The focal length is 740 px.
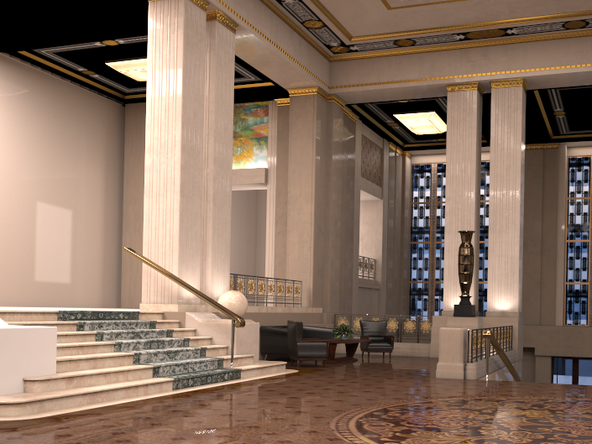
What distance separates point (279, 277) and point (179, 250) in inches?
257

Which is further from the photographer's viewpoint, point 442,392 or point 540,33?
point 540,33

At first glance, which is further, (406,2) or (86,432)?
(406,2)

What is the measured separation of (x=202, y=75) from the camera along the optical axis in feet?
43.7

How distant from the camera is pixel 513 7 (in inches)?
606

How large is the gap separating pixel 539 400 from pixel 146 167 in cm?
750

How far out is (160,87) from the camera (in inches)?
506

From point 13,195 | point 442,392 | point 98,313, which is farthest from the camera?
point 13,195

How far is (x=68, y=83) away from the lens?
61.2ft

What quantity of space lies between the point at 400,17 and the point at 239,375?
29.6 ft

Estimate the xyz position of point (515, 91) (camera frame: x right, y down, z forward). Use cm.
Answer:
(497, -294, 1685)

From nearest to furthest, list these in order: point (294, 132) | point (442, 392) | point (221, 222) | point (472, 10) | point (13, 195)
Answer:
1. point (442, 392)
2. point (221, 222)
3. point (472, 10)
4. point (13, 195)
5. point (294, 132)

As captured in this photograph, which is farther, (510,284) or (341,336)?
(510,284)

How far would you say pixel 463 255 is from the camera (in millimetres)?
15461

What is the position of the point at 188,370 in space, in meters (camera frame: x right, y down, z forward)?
(-1.48, 2.05, 10.17)

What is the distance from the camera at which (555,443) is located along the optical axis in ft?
19.1

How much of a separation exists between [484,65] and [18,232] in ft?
36.4

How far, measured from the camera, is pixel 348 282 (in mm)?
19775

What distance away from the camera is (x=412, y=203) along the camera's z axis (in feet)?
82.4

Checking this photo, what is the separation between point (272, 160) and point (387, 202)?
17.8ft

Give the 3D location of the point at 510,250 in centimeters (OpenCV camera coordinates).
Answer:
(483, 63, 1645)

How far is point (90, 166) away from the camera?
1920 cm

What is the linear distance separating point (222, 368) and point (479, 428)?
201 inches
